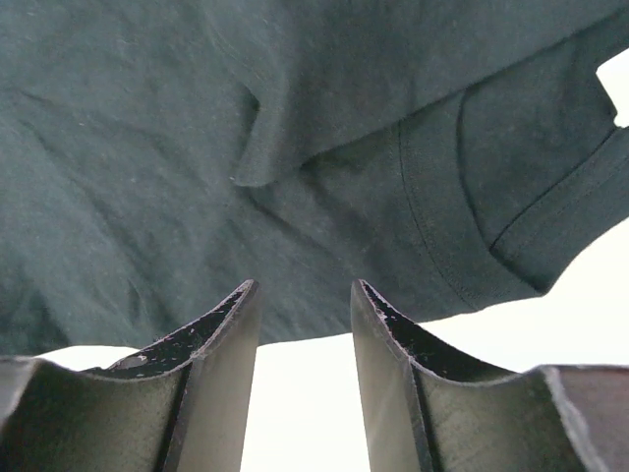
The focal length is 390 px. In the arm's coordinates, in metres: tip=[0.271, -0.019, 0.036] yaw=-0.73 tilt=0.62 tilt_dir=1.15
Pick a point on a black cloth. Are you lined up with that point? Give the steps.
Black cloth: pixel (427, 149)
Going straight down, the gripper lands at: (316, 270)
Error right in the picture ≈ 0.043 m
Error up in the picture ≈ 0.054 m
Picture right, in the arm's axes = (cos(yaw), sin(yaw)) = (cos(-0.73), sin(-0.73)) = (0.745, -0.667)
Picture up, in the arm's axes = (-sin(yaw), cos(yaw)) = (0.667, 0.745)
Move = error right × picture right + error up × picture up = 0.043 × (0.745, -0.667) + 0.054 × (0.667, 0.745) = (0.068, 0.012) m
New position = tip + move = (0.271, -0.019) + (0.068, 0.012) = (0.339, -0.007) m
Length of the move = √(0.068² + 0.012²) = 0.069 m
Lined up (within 0.02 m)? 0.069 ≥ 0.02, so no
